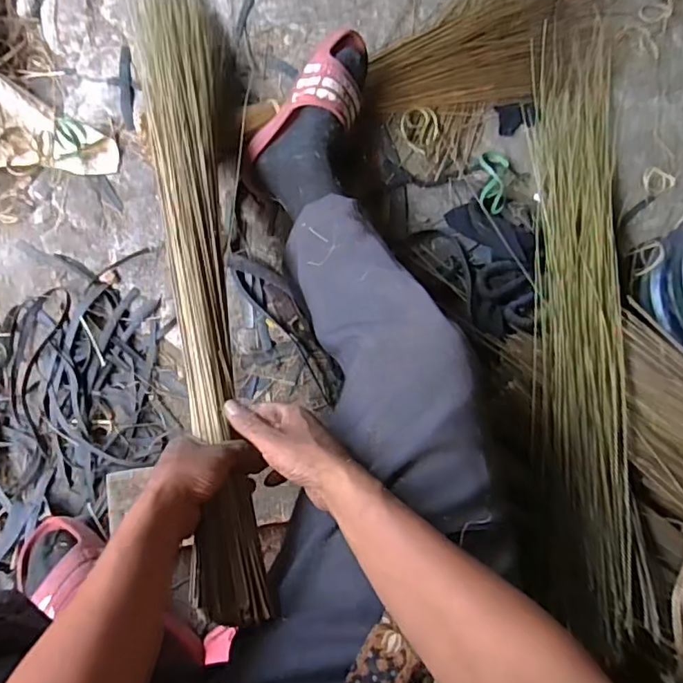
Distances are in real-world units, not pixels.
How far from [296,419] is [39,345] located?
450mm

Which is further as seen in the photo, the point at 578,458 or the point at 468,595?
the point at 578,458

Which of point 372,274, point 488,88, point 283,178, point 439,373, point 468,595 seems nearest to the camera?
point 468,595

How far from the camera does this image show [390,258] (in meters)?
0.647

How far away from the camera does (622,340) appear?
770mm

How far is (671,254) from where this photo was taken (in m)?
0.816

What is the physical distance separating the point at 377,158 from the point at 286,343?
0.335 meters

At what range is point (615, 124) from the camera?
943 mm

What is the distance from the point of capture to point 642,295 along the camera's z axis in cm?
86.2

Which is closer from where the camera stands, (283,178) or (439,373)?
(439,373)

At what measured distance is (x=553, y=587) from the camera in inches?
24.54

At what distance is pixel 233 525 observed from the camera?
1.712 ft

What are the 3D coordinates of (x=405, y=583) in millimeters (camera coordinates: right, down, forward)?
(47, 182, 421)

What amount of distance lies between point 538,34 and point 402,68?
0.866 ft

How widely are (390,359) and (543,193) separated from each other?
1.610 feet

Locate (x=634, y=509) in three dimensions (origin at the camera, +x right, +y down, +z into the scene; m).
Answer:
(0.343, 0.196, 0.673)

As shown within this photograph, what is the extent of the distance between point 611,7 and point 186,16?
2.487ft

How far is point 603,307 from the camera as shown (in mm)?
786

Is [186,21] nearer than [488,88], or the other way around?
[186,21]

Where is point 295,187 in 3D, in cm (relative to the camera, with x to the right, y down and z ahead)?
(-6.5, -21.4, 74.2)

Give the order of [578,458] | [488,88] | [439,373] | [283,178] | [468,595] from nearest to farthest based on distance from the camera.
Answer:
1. [468,595]
2. [439,373]
3. [578,458]
4. [283,178]
5. [488,88]

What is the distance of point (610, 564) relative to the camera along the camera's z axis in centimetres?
63.6

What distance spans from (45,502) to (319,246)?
50.7 centimetres
